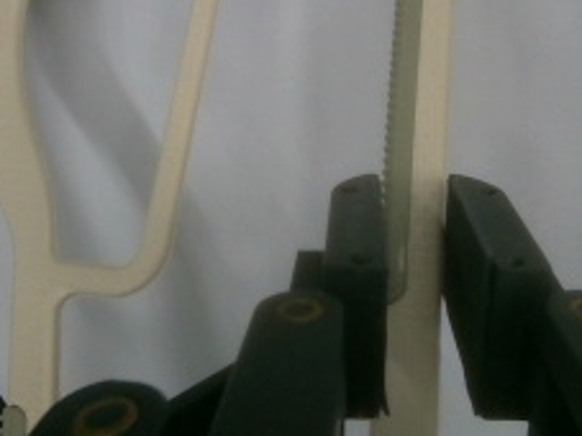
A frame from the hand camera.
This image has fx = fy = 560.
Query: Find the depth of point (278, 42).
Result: About 6.5 in
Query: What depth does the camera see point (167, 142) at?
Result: About 6.5 in
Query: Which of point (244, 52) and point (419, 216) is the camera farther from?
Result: Point (244, 52)
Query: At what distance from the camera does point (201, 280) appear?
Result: About 6.5 in
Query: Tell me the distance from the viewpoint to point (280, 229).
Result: About 6.4 in
